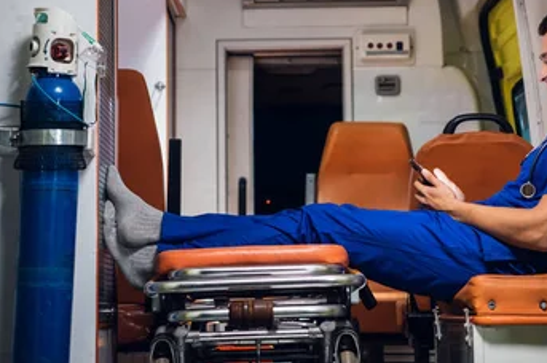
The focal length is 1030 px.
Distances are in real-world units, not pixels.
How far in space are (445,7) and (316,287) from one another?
4.15 metres

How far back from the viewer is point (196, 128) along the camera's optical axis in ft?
22.9

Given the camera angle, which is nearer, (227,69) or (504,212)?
(504,212)

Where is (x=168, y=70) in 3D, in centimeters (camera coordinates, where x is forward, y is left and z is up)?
(659, 67, 71)

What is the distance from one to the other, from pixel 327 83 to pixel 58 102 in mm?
6504

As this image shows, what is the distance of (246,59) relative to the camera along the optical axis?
7.13 metres

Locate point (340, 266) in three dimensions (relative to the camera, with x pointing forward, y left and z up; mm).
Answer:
(3343, -217, -276)

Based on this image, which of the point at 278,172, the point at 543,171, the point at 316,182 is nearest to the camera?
the point at 543,171

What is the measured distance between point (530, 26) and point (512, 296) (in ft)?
9.48

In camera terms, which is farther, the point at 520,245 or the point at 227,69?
the point at 227,69

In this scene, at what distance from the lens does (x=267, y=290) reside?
11.0 ft

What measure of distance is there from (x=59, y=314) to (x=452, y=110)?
402cm

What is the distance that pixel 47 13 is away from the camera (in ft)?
12.0

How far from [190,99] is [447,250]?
3507mm

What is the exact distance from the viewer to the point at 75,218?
144 inches

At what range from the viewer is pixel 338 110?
11.6 m

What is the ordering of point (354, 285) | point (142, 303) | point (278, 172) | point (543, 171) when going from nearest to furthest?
1. point (354, 285)
2. point (543, 171)
3. point (142, 303)
4. point (278, 172)

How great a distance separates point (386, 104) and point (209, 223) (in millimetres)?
3336

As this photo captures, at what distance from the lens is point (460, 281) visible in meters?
3.78

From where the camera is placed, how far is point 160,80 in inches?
255

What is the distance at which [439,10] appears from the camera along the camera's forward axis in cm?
700

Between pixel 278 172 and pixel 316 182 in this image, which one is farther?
pixel 278 172

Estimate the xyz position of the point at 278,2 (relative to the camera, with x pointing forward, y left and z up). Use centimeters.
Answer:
(700, -3, 123)
